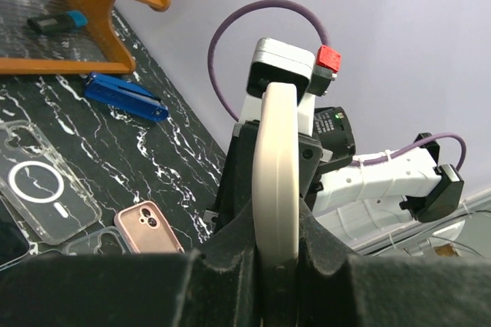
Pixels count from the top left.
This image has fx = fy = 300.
the black phone located at (13, 244) offset left or right of the jaws:
266mm left
axial distance tip to the case located at (43, 190):
117mm
the case located at (43, 190) sideways correction:
282mm left
forward gripper travel left to the black phone located at (13, 244):
43mm
